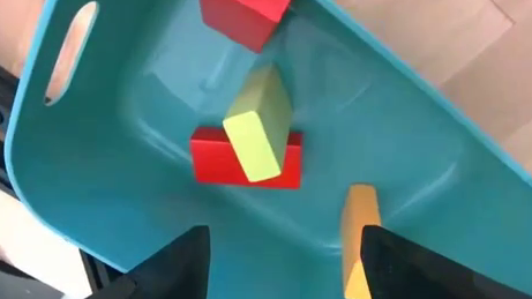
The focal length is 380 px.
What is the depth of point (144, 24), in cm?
18.1
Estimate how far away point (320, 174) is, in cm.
22.4
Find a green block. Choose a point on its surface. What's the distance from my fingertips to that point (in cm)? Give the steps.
Where the fingertips would meet: at (282, 244), depth ~ 11.0 cm
Green block: at (255, 141), depth ~ 14.8 cm
Ahead = object depth - fingertip depth = 14.8 - 11.0 = 3.8 cm
Right of the fingertips ~ -0.7 cm
Down from the fingertips ~ -3.4 cm
Total distance = sqrt(ahead**2 + right**2 + down**2) = sqrt(3.8**2 + (-0.7)**2 + (-3.4)**2) = 5.1 cm
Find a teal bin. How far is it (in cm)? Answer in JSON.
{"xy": [107, 200], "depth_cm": 19.1}
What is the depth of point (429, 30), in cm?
17.1
